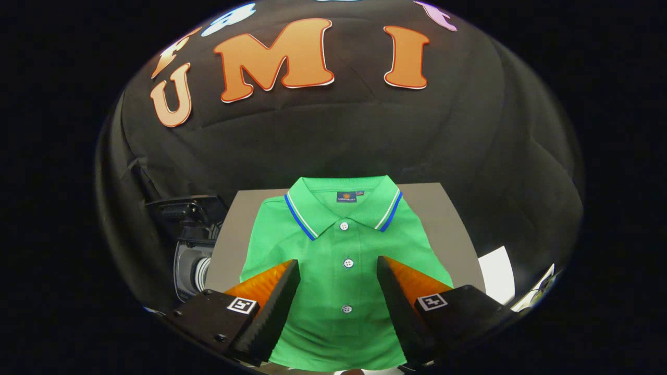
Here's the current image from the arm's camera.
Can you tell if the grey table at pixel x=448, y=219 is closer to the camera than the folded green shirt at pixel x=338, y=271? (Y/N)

N

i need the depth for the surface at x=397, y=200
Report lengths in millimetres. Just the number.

217

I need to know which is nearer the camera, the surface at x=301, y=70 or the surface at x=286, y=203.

surface at x=286, y=203

